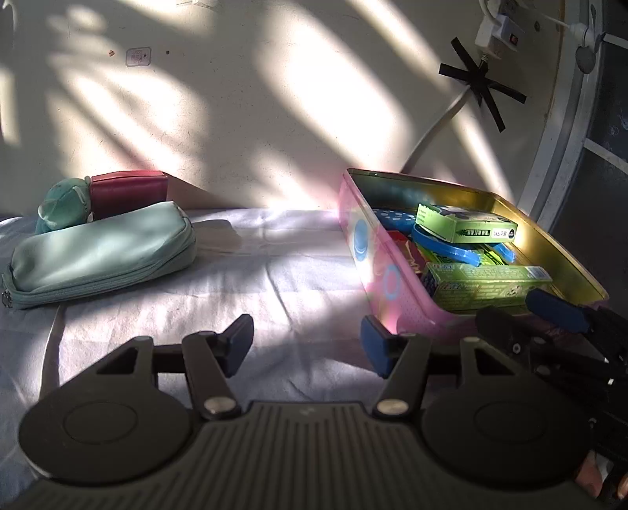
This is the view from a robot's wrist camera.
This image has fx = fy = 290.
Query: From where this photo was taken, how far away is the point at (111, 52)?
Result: 23.7 centimetres
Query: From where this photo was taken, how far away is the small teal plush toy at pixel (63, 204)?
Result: 23.1 centimetres
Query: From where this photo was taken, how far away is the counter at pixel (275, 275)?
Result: 28.8 centimetres
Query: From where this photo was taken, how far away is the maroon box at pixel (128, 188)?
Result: 28.9 centimetres
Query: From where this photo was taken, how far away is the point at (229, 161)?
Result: 37.2 centimetres
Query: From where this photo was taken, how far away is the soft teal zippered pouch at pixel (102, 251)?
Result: 24.3 centimetres
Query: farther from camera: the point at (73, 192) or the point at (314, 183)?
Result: The point at (314, 183)
